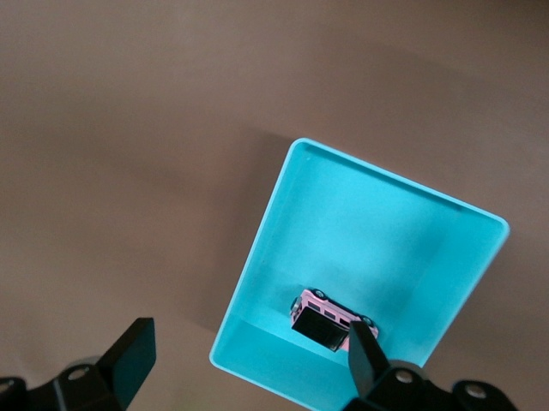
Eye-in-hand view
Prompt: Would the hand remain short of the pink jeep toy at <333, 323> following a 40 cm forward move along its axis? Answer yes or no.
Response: No.

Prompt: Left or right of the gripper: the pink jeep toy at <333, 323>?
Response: From what I can see, right.

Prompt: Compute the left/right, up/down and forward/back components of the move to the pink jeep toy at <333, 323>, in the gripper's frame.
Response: Shift 9.0 cm right, 12.9 cm down and 26.8 cm forward.

